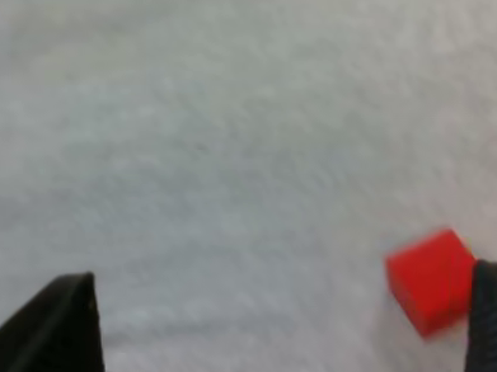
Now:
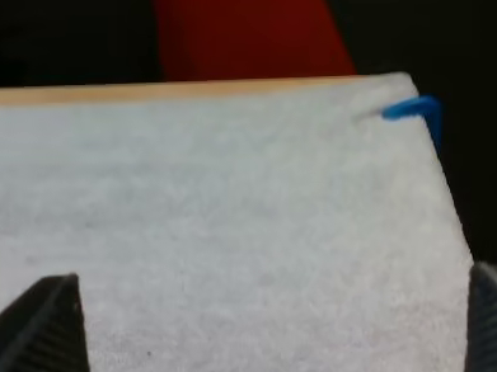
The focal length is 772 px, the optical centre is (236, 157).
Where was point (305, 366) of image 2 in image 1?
[356, 133]
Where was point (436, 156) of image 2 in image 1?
out of view
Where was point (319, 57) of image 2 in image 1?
out of view
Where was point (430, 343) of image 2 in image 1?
[480, 87]
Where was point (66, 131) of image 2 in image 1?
out of view
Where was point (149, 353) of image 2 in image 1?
[203, 148]
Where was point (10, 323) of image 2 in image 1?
on the gripper
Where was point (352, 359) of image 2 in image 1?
[402, 119]
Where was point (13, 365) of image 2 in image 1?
on the gripper
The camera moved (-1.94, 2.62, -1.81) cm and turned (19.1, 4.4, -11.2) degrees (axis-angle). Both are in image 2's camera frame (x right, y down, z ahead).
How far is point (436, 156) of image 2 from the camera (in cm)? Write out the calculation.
Match in image 1: out of view, so can't triangulate
Depth ≈ 67.6 cm
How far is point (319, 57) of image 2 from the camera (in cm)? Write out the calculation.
Match in image 1: out of view, so can't triangulate
Depth ≈ 106.7 cm
